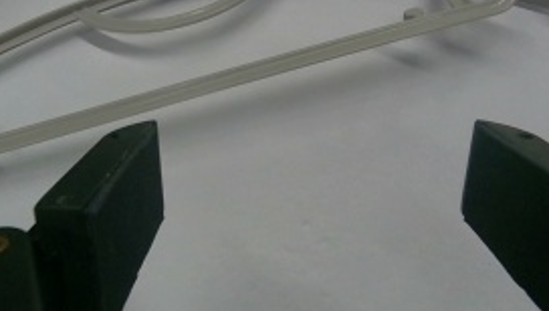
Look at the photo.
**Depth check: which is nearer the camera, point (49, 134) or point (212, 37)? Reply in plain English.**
Depth-wise, of point (49, 134) and point (212, 37), the nearer is point (49, 134).

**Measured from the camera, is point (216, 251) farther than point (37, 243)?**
Yes

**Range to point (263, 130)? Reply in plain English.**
The distance between the camera and point (263, 130) comes out to 22.2 cm.

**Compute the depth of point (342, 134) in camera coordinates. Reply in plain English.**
Looking through the camera, point (342, 134) is about 21.9 cm away.

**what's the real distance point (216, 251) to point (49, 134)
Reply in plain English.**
As the crow flies, point (216, 251) to point (49, 134) is 9.9 cm.

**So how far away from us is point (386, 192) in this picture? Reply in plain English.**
Along the camera's viewing axis, point (386, 192) is 20.4 cm out.

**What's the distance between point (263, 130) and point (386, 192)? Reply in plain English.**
As the crow flies, point (263, 130) to point (386, 192) is 6.7 cm.

